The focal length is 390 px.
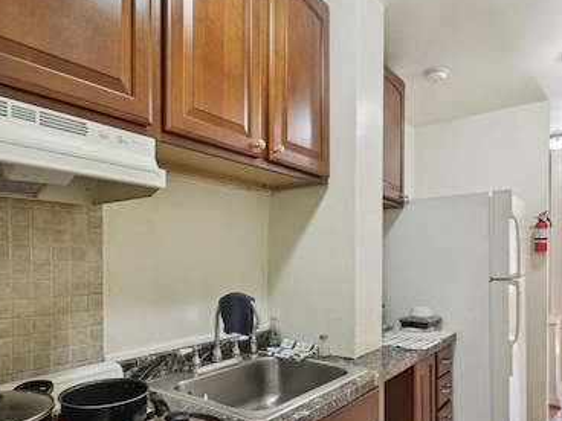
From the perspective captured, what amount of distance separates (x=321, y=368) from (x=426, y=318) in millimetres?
944

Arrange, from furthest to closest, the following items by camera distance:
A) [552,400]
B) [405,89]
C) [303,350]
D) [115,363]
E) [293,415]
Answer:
[552,400] → [405,89] → [303,350] → [115,363] → [293,415]

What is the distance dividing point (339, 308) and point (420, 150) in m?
2.28

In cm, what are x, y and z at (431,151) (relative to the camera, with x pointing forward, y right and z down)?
(344, 130, -49)

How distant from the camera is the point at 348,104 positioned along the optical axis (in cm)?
176

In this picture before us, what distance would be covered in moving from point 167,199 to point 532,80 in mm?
2497

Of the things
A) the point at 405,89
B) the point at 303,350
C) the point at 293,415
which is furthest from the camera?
the point at 405,89

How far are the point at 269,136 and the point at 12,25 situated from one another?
2.61 ft

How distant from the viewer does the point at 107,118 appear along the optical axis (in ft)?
3.53

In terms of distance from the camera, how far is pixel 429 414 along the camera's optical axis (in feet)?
6.10

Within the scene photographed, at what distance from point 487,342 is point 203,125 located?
1.87 metres

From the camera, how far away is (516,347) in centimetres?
219

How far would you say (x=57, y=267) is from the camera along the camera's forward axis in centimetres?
122

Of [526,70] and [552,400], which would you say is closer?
[526,70]

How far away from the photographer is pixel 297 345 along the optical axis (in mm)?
1711

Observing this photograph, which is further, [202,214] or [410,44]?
[410,44]

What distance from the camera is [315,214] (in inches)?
71.1

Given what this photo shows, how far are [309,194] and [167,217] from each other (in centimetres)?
65

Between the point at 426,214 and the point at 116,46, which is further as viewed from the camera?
the point at 426,214

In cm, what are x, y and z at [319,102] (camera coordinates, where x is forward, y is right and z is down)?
(176, 17, -45)

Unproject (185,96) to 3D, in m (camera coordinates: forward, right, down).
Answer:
(1.23, -0.28, -0.33)

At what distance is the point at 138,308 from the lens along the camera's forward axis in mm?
1433

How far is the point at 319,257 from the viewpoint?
176cm
